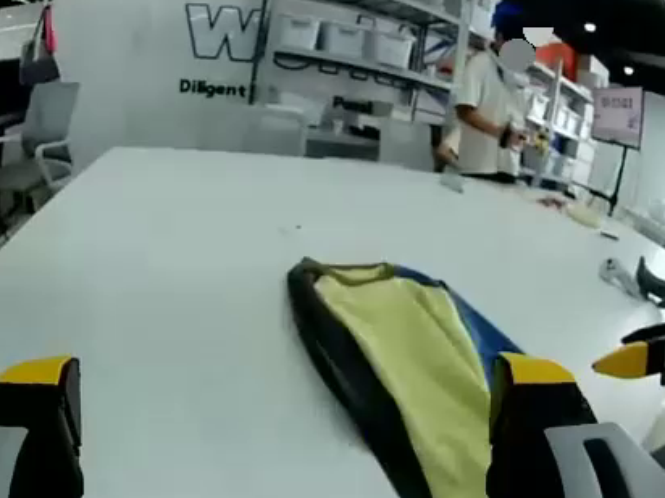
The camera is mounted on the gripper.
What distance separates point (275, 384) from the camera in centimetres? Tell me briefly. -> Somewhere near 29 cm.
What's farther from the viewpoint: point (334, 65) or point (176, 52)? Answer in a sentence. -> Point (334, 65) is more distant.
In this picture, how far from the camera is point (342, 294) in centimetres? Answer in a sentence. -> It's roughly 44 cm from the lens.
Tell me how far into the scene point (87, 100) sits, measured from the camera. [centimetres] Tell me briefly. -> Maybe 192 cm.
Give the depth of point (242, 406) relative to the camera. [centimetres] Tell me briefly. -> Estimated at 26 cm.
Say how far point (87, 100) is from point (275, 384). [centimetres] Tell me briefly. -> Straight line: 271 cm.
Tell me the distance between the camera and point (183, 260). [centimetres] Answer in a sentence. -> I'd say 44 cm.
